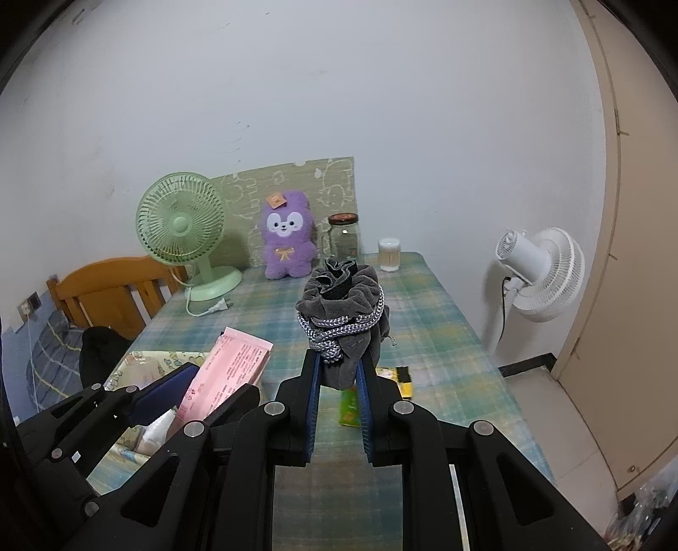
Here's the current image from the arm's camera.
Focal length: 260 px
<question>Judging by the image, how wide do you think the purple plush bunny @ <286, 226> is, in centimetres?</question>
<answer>That'd be about 12.7cm.</answer>
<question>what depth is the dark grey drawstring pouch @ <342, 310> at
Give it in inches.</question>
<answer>Depth: 4.3in.</answer>
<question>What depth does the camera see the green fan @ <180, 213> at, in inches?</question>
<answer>The depth is 18.5in.</answer>
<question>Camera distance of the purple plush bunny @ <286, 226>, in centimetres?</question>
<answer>Its depth is about 62.5cm.</answer>
